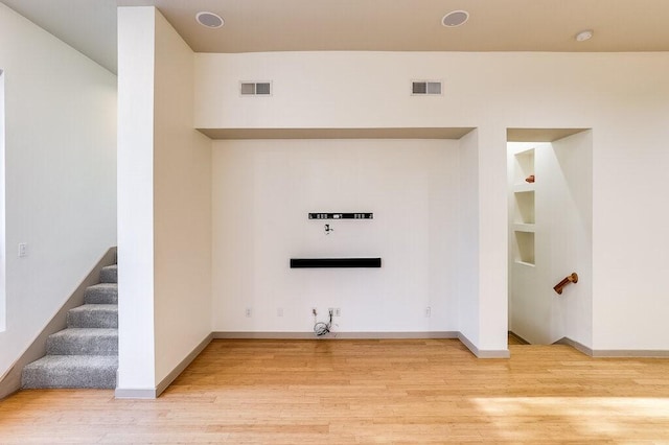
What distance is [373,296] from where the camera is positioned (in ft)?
14.1

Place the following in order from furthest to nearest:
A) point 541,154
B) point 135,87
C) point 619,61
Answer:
point 541,154 → point 619,61 → point 135,87

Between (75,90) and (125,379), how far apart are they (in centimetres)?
332

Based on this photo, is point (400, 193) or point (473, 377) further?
point (400, 193)

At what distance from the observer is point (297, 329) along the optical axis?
4305mm

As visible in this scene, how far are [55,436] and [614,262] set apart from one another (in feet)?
18.2

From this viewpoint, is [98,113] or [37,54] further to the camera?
[98,113]

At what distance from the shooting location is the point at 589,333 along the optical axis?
3721 mm

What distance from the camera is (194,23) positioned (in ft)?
10.3

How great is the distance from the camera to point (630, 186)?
3.63 m

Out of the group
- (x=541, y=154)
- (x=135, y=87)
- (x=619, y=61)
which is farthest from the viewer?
(x=541, y=154)

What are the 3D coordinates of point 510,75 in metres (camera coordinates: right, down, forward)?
(2.02, -1.69, 3.66)

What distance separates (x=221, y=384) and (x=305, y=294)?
1535mm

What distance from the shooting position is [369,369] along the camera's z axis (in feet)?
11.2

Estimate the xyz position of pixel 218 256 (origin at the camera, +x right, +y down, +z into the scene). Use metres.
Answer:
(-1.55, 0.46, 4.28)

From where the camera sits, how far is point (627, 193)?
3.63 meters

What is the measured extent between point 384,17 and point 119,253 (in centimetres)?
330

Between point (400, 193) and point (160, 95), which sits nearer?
point (160, 95)

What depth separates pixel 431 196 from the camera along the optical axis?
14.0 ft

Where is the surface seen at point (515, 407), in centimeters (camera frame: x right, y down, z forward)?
(154, 158, 271)

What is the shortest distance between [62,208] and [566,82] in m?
5.89

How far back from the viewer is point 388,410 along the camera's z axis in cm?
268

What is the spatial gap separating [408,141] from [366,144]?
1.83 ft
